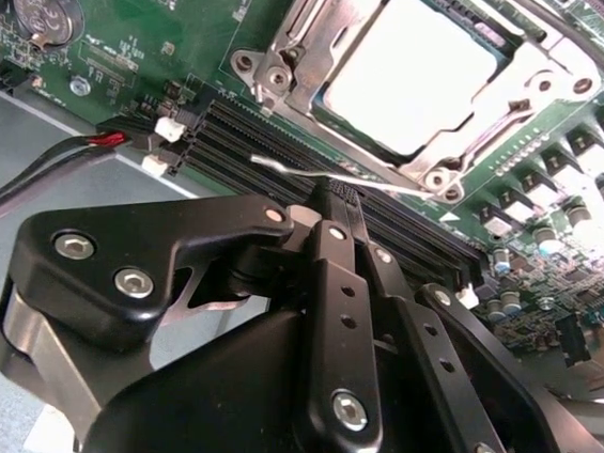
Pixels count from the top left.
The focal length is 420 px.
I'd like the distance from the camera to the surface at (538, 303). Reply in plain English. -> The camera is separated from the surface at (538, 303) by 20.5 cm.
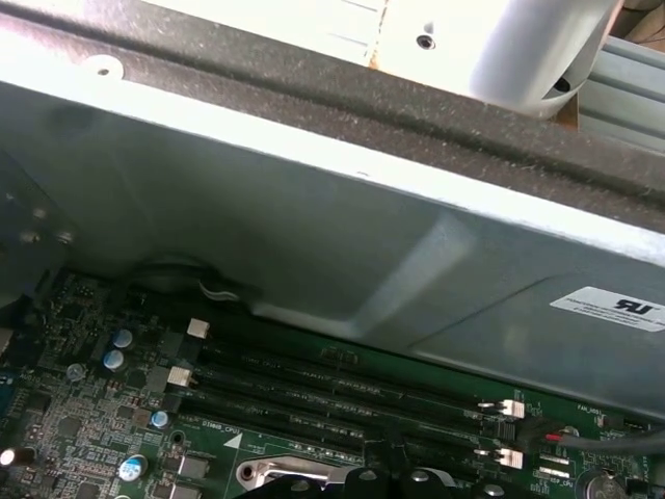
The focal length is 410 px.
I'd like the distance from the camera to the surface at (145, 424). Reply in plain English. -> The camera is separated from the surface at (145, 424) by 16.8 cm.
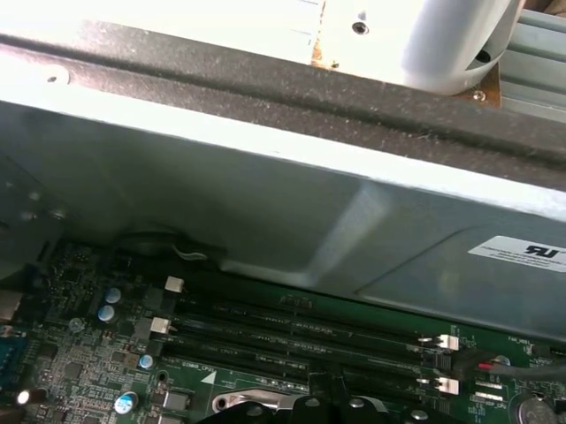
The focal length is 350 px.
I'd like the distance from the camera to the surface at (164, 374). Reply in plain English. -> The camera is separated from the surface at (164, 374) by 17.3 cm.
